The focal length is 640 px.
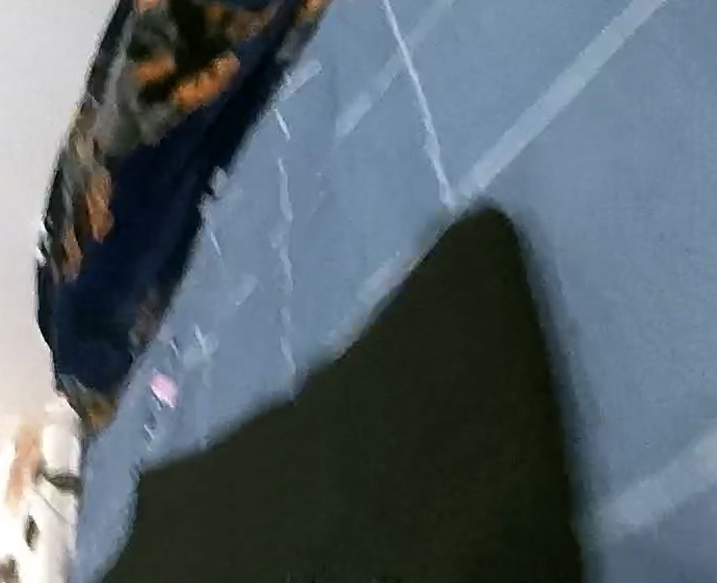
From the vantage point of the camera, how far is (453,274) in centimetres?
19.4

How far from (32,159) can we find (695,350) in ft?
2.684

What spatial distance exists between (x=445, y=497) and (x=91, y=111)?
64.0 cm

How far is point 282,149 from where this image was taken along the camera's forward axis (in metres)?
0.439

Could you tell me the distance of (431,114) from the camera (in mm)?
266

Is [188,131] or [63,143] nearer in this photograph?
[188,131]

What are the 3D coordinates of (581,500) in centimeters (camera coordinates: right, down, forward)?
(5.2, 4.6, 13.5)

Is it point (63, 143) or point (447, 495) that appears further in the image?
point (63, 143)

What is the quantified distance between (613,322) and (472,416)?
0.153ft

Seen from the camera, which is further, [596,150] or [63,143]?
[63,143]

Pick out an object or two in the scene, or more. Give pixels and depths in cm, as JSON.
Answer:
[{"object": "black pants", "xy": [439, 431], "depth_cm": 17.5}]

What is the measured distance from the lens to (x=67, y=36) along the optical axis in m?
0.636

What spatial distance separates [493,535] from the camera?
0.476 ft

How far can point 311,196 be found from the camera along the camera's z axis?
361 mm

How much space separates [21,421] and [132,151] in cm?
84.0

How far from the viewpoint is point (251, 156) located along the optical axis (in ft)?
1.667

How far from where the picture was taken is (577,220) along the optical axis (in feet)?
0.556

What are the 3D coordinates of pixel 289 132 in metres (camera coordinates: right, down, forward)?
(-0.047, -0.114, 0.442)
